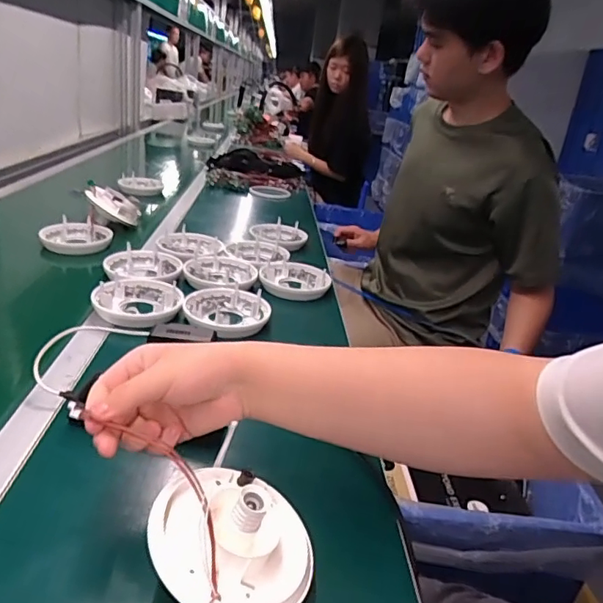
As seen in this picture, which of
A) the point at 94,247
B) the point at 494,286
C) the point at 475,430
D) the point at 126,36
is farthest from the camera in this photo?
the point at 126,36

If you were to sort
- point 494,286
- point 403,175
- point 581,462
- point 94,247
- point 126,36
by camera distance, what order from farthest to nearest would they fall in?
point 126,36 → point 403,175 → point 494,286 → point 94,247 → point 581,462

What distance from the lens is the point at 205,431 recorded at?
17.48 inches

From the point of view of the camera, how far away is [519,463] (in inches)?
15.85

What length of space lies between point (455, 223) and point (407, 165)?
246mm

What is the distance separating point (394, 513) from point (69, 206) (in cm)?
137.1

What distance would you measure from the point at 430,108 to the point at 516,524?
84.8cm

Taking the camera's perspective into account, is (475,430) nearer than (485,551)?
Yes

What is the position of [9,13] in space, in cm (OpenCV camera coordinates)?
(-87.1, -85.9, 148.6)

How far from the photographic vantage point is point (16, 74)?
5.391 ft

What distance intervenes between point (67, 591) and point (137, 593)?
0.160 feet

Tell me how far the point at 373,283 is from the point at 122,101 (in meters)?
1.78

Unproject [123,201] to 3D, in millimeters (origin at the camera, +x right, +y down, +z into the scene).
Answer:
(-381, -215, 1088)

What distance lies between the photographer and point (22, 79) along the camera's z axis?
1677 millimetres

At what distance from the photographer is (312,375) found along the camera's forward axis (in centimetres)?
42.6

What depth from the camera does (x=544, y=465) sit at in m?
0.40

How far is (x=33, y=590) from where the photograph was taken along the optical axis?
0.37 meters

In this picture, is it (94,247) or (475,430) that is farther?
(94,247)

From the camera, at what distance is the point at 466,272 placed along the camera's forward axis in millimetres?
1105

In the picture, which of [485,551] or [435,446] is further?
[485,551]

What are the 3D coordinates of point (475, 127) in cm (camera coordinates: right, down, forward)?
(34.4, -34.5, 100.7)

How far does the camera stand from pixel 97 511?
44.6cm

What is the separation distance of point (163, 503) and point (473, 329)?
0.92 m
